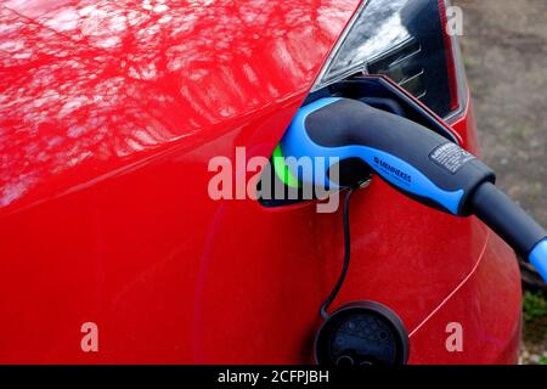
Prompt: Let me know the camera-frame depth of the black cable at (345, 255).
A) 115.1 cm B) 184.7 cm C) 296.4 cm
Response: A

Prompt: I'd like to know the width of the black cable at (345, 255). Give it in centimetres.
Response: 0.4 cm

